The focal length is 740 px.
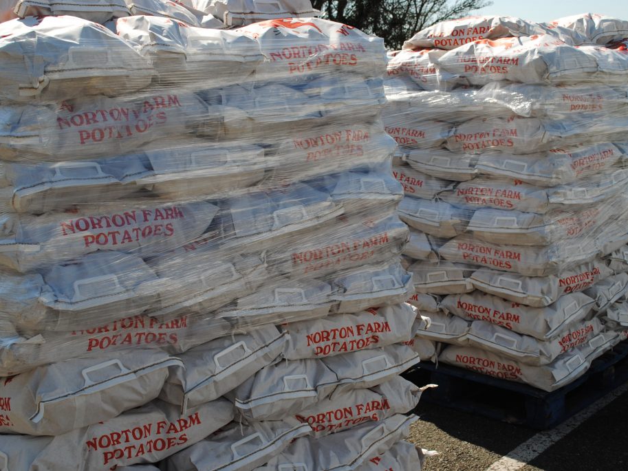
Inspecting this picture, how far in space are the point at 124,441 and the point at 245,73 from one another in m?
1.40

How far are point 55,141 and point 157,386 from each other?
871 millimetres

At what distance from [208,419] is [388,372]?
2.93 feet

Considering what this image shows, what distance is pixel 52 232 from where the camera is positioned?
2.35 metres

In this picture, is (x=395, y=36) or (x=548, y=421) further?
(x=395, y=36)

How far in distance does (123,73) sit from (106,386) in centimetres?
100

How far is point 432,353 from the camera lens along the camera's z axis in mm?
4792

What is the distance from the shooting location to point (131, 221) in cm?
249

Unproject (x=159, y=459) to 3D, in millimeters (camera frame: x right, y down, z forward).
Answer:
(-534, 773, 2558)

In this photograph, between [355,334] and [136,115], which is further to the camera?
[355,334]

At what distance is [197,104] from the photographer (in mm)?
2653

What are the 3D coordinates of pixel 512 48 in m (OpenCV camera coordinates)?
(1.18, -1.11, 4.44)

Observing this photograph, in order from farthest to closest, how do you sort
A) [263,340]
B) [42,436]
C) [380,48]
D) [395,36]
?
[395,36] → [380,48] → [263,340] → [42,436]

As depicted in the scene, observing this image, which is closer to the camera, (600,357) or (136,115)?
(136,115)

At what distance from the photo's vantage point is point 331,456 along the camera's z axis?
115 inches

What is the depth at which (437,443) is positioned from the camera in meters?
4.26

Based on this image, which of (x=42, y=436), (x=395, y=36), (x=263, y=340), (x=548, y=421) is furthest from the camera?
(x=395, y=36)

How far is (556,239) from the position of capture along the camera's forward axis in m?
4.41

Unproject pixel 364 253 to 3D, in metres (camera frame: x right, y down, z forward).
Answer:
(0.22, 0.08, 3.21)

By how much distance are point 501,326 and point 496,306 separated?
0.13m

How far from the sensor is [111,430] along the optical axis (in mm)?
2438

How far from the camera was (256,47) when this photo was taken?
279 cm

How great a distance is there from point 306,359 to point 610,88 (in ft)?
9.93
